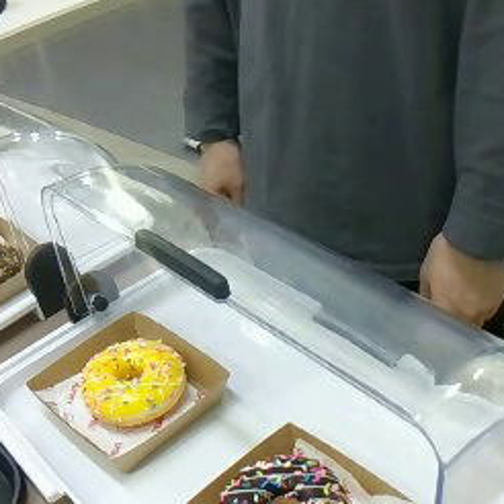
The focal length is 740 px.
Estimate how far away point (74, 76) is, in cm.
374.6
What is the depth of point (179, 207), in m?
0.553
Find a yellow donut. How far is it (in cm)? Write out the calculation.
Location: (132, 380)
Endpoints: (82, 384), (185, 384)
Apparent span = 185 - 82 = 103 px
True span ≈ 9.3 cm
Distance from the camera = focal length × true span / apparent span = 740 × 9.3 / 103 = 66.8 cm
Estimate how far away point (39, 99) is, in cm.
357.7
